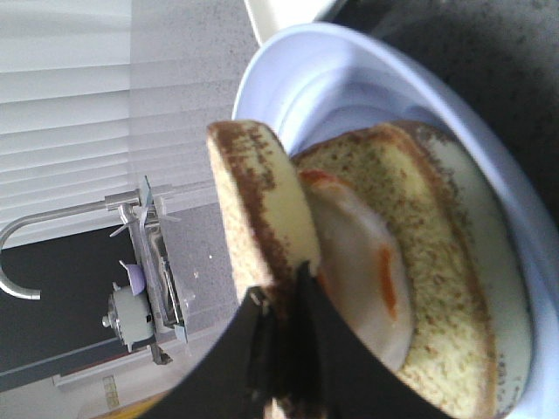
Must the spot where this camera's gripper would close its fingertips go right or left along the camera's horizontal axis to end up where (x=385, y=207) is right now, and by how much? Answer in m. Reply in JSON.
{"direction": "right", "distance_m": 0.031}

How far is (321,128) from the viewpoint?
21.3 cm

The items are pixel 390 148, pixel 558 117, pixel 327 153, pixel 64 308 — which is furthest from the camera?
pixel 64 308

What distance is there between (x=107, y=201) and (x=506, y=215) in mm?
1158

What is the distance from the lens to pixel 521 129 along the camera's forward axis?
120mm

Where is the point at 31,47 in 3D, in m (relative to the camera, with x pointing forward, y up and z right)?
(0.681, 0.238, -0.385)

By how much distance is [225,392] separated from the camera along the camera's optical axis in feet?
0.221

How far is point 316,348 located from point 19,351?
2057 mm

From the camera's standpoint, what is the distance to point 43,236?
1799 mm

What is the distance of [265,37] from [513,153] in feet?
0.501

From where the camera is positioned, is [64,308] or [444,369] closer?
[444,369]

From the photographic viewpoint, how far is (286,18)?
225 mm

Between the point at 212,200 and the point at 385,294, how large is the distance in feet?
1.114

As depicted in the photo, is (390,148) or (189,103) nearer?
(390,148)

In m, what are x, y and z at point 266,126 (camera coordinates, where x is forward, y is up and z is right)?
(0.132, 0.022, -0.003)

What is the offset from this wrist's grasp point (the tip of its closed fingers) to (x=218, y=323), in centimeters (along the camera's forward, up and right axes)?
(43.9, -12.8, -7.8)

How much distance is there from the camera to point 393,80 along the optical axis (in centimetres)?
15.2

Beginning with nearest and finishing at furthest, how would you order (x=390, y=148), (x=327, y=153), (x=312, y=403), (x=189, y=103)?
(x=312, y=403) < (x=390, y=148) < (x=327, y=153) < (x=189, y=103)

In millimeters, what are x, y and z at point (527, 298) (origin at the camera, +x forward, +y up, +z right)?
(115, -26, 66)

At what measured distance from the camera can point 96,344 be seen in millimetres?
1836

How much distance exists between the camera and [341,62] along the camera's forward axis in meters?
0.164

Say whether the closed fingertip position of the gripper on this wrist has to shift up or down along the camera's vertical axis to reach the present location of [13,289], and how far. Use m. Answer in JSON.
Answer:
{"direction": "down", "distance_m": 0.186}

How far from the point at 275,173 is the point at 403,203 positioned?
0.040m

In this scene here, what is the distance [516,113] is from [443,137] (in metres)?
0.020

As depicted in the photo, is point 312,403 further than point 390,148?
No

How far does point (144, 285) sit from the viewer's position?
1710 millimetres

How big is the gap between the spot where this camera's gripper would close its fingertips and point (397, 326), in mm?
38
